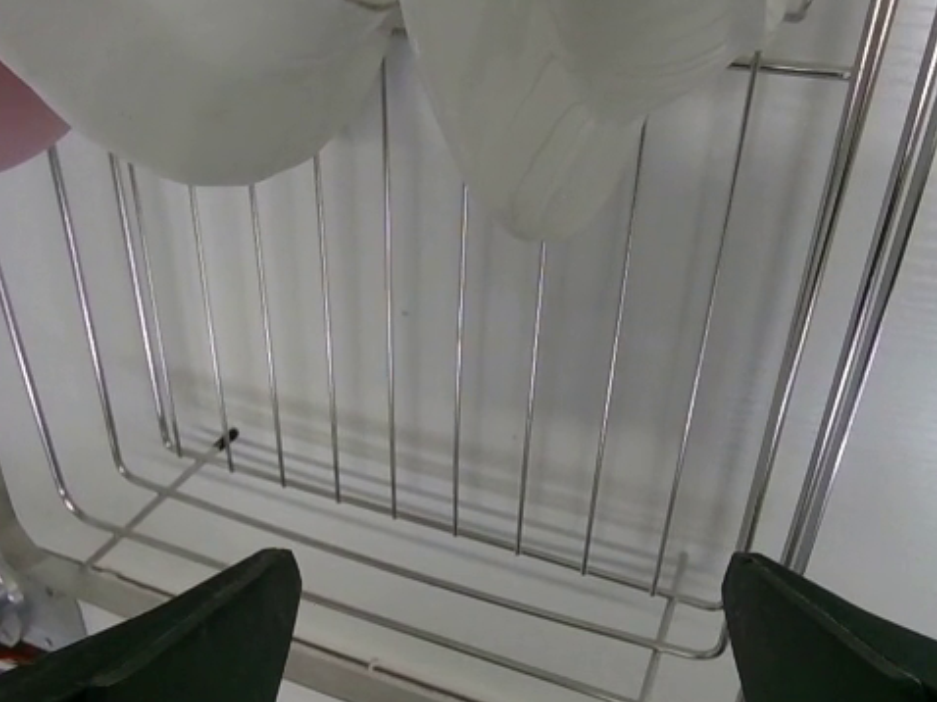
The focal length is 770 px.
The approach-axis offset between the TCP and the dish rack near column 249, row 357 is 7.6in.
From the fingertips, the distance to the white plate near column 214, row 79 comes to 4.6in.
To line the gripper up with the dish rack, it needs to move 4.8in left.
